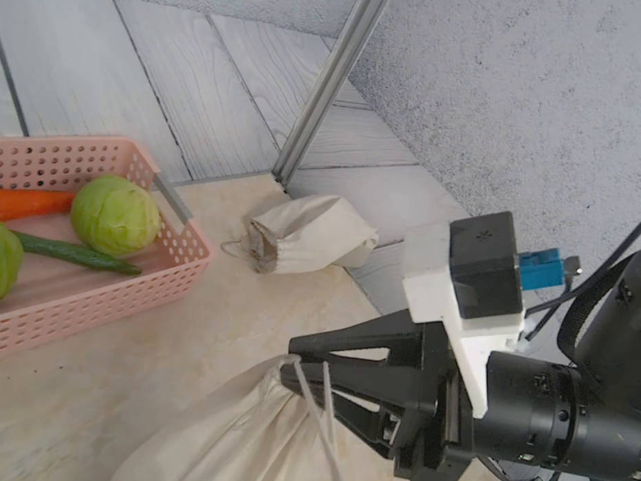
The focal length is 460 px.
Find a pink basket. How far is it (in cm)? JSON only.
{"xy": [66, 308], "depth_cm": 45.4}
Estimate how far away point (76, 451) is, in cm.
44.5
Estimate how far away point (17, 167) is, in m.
0.524
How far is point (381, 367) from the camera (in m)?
0.238
